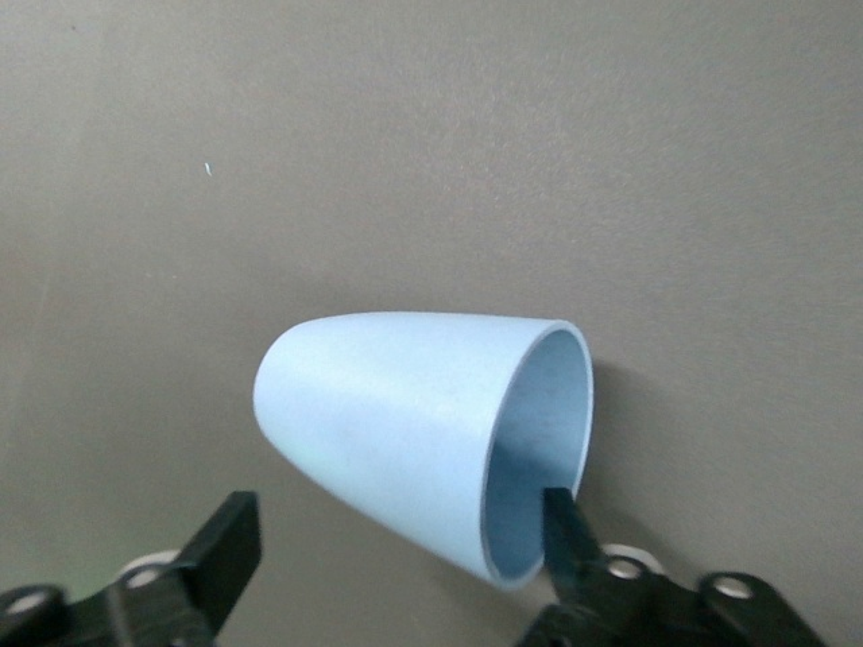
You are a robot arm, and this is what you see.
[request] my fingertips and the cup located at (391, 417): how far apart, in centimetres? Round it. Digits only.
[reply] 4
